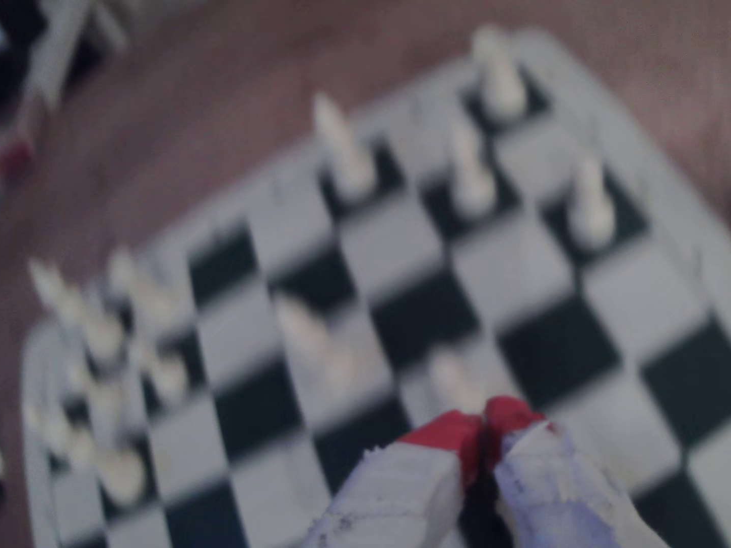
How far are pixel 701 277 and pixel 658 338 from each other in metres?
0.033

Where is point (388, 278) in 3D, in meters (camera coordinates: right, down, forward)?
(0.010, 0.002, 0.263)

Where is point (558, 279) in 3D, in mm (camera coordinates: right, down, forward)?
(74, 2, 234)

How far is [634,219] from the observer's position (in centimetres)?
23.6

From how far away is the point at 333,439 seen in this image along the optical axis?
0.739 feet

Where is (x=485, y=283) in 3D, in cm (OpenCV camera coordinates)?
(4.7, 0.4, 24.4)

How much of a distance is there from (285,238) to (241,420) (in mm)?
93

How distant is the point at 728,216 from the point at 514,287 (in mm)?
97

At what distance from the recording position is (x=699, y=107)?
256mm

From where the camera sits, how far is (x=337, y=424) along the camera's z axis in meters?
0.229

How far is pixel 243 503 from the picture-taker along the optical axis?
0.728 ft

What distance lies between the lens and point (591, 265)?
9.13 inches

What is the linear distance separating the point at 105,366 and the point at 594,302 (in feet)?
0.760

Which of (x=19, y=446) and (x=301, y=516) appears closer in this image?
(x=301, y=516)

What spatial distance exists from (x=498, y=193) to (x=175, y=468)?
184 millimetres

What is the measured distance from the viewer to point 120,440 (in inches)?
10.16

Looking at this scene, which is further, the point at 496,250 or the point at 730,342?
the point at 496,250

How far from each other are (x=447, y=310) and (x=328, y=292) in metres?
0.055

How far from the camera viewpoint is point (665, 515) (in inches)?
6.53

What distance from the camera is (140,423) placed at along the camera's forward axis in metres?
0.261
